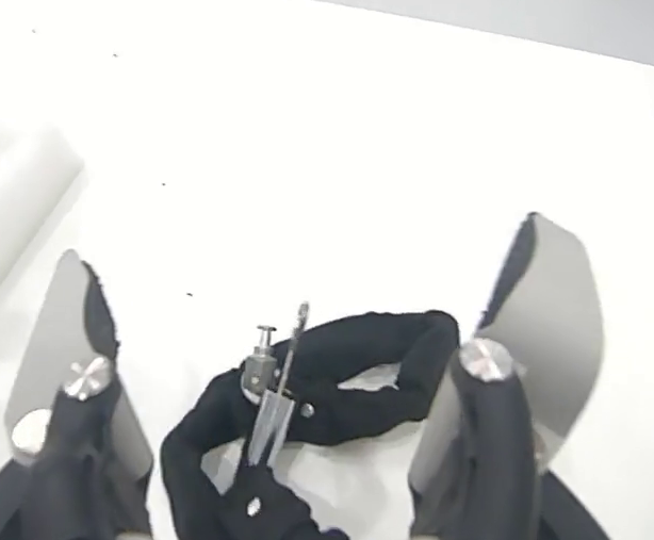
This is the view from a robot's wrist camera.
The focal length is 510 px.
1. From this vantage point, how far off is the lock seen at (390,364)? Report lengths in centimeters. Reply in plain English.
The camera sees the lock seen at (390,364) at a depth of 27.7 cm.
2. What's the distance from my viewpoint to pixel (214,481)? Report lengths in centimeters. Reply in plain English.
Looking through the camera, pixel (214,481) is about 24.5 cm away.
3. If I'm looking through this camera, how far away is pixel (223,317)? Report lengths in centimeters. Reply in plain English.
From where the picture was taken, pixel (223,317) is about 30.2 cm away.
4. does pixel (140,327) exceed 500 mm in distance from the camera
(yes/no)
no
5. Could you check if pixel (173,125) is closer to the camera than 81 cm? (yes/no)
yes
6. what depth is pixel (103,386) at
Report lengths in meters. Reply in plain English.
From the lens, pixel (103,386) is about 0.086 m away.
